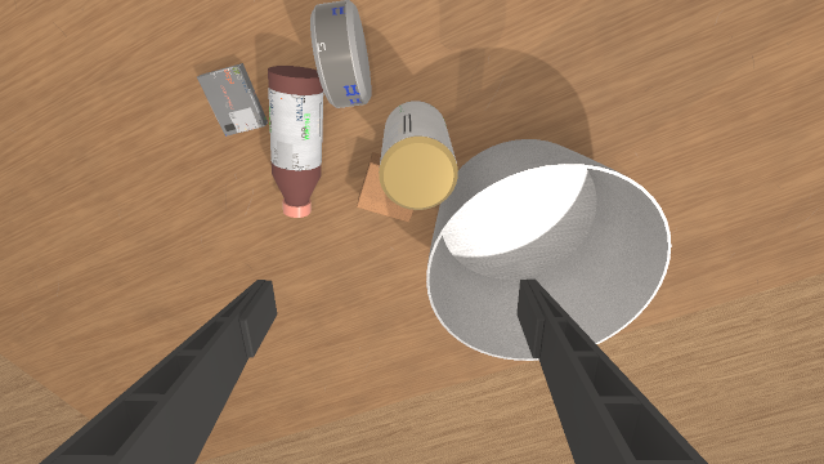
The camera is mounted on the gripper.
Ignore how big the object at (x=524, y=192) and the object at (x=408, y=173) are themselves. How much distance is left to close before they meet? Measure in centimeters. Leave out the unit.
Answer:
1.4
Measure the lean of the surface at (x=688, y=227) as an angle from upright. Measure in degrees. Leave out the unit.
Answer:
90
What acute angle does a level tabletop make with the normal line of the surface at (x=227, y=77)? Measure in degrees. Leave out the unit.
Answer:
89
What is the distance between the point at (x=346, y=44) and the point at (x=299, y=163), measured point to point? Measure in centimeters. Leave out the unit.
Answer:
13.1
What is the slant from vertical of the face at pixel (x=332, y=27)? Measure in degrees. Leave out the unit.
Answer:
52
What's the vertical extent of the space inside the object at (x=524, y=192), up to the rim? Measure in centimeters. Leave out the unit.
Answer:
11.8
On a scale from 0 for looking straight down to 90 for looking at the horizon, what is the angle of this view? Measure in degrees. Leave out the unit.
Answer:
31
